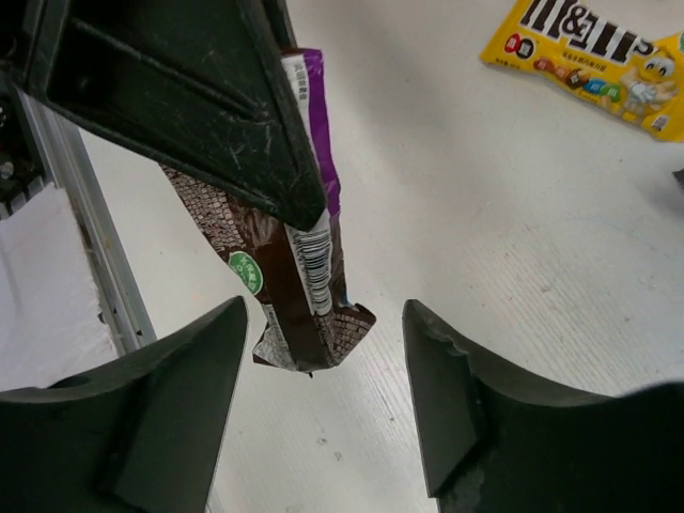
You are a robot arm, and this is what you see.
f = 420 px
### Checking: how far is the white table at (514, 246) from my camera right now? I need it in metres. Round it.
0.27 m.

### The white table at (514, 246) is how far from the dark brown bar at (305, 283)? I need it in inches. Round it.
7 in.

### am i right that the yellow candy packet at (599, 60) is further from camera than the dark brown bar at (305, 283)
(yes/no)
Yes.

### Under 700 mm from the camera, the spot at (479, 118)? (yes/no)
Yes.

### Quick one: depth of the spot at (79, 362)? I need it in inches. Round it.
15 in.

